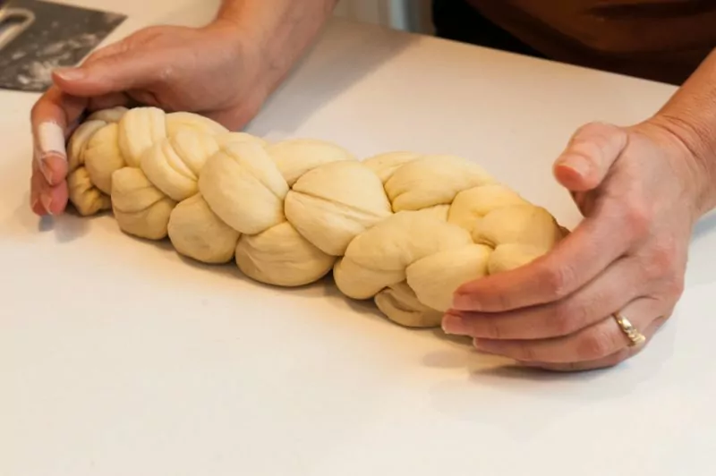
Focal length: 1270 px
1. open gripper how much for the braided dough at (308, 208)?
8.2 cm
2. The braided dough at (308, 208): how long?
28.0 cm
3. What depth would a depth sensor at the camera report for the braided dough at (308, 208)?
71.6 cm
